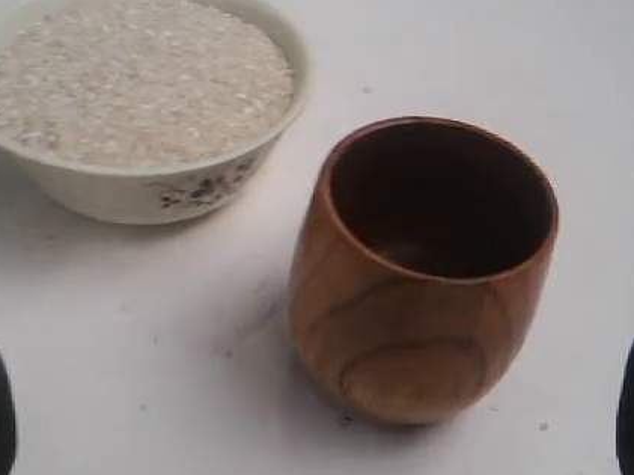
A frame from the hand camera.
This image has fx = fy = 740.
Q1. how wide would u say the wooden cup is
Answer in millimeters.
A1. To grasp the wooden cup, the gripper must open about 67 millimetres.

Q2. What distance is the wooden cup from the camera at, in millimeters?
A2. The depth of the wooden cup is 255 millimetres.

